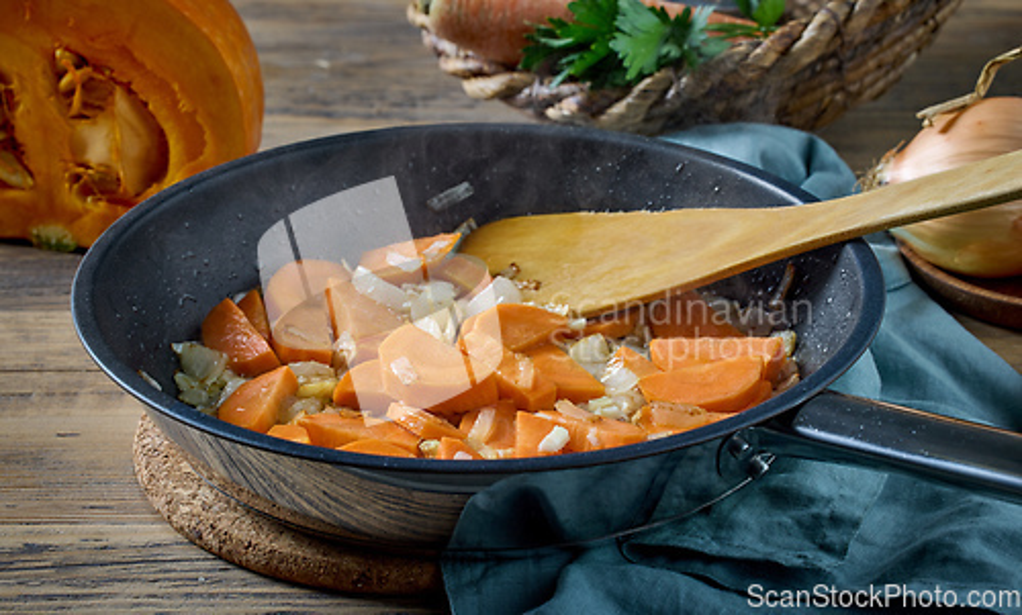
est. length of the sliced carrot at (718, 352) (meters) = 0.05
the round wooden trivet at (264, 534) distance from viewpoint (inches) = 19
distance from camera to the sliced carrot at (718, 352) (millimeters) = 537
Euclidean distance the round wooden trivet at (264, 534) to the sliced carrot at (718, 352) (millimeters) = 185
